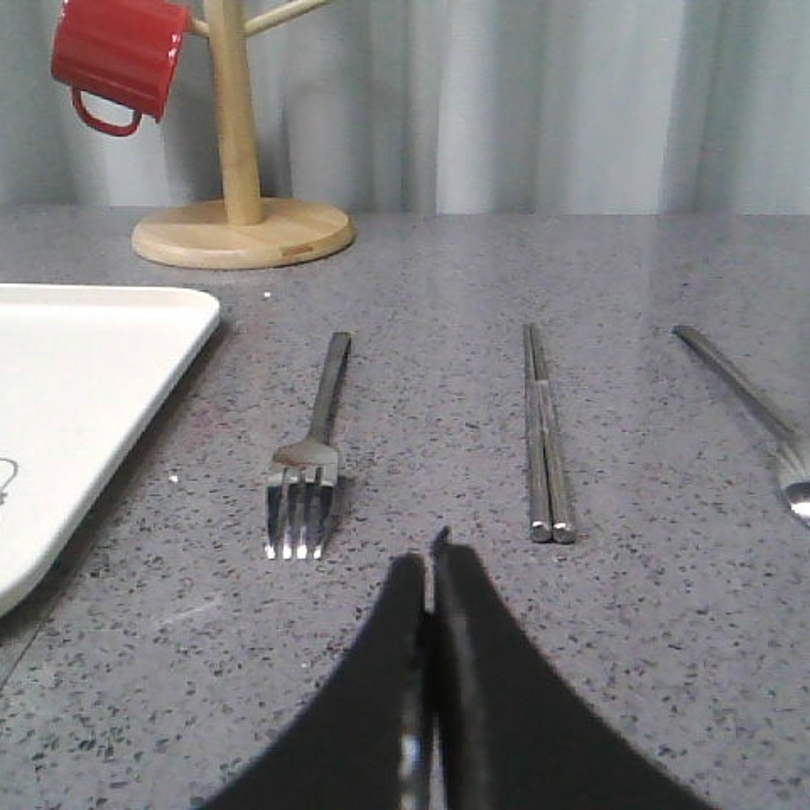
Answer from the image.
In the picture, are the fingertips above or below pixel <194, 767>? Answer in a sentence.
In the picture, the fingertips are above pixel <194, 767>.
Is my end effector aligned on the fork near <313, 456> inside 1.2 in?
no
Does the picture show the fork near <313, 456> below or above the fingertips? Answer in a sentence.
In the picture, the fork near <313, 456> is above the fingertips.
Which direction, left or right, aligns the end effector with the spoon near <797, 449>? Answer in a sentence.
The spoon near <797, 449> lies to the gripper's right.
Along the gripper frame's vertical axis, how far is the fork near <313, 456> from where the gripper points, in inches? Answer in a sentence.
For the arm to point straight at the fork near <313, 456>, its up/down shift in gripper coordinates is 2 in down.
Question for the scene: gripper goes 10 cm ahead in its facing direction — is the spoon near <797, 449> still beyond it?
yes
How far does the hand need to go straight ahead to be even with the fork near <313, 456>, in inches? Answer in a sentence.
The approach-axis offset between the TCP and the fork near <313, 456> is 7 in.
